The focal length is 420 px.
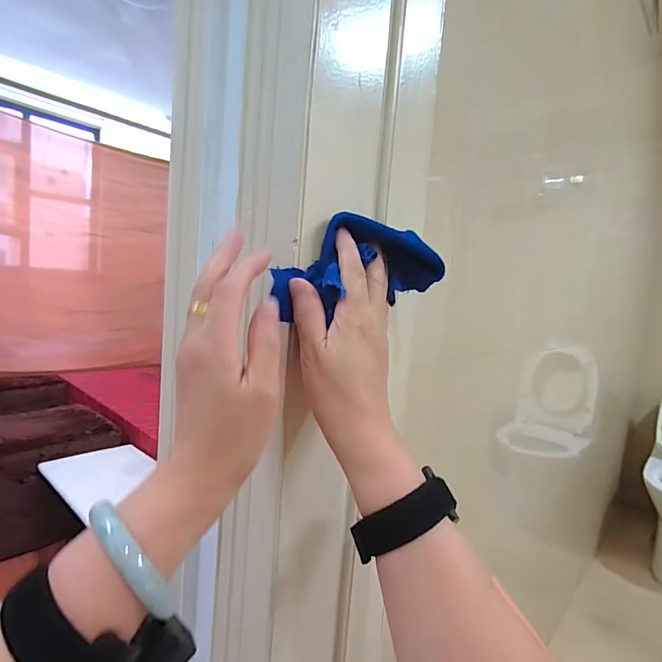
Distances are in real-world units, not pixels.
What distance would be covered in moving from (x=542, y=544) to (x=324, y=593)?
5.244 ft

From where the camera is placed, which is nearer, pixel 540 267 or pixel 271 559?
pixel 271 559

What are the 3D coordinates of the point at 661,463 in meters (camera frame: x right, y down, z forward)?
(1.320, 0.530, 1.685)

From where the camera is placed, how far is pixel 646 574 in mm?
1569

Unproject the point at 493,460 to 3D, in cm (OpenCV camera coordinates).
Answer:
(70.9, 56.7, 183.7)

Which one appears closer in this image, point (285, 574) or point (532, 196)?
point (285, 574)

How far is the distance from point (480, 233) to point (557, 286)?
0.499 m

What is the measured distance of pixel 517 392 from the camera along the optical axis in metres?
2.227

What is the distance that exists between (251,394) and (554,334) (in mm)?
2258

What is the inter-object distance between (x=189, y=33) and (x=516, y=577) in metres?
1.905

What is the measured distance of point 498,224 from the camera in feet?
7.616

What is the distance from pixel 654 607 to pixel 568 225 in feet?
5.334

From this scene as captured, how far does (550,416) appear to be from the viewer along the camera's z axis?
6.943ft

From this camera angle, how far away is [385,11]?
1.097 feet

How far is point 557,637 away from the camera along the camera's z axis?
1.209 meters

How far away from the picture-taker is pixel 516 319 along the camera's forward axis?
2273 mm

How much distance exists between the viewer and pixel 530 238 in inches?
88.09

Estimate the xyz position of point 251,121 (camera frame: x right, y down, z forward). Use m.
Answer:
(-0.062, -0.162, 0.327)

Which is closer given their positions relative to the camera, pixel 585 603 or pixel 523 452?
pixel 585 603

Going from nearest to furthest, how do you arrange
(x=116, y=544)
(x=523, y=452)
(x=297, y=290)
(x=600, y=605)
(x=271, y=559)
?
(x=116, y=544), (x=297, y=290), (x=271, y=559), (x=600, y=605), (x=523, y=452)

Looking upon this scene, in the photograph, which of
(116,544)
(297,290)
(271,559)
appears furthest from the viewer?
(271,559)

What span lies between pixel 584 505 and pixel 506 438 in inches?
16.85

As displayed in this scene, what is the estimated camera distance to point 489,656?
0.692ft
